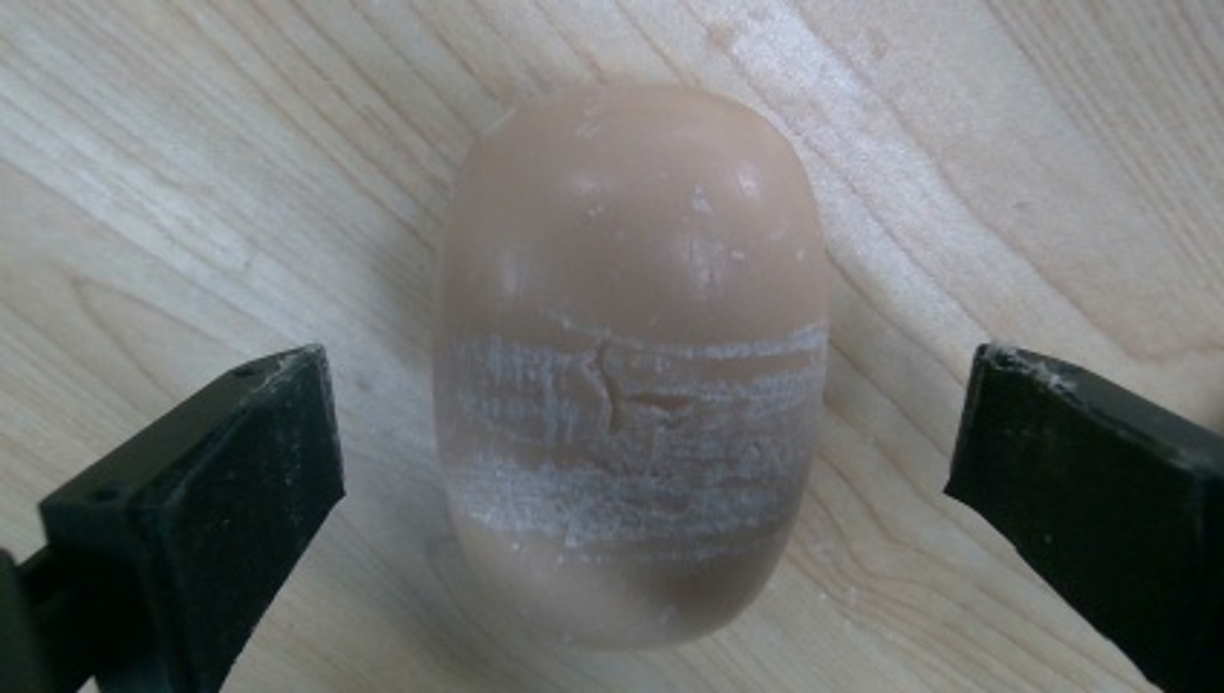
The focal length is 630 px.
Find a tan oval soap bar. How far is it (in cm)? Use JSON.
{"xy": [636, 272], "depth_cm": 7.2}
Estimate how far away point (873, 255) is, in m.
0.104
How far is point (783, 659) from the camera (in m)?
0.133
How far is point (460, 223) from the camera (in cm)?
7.9
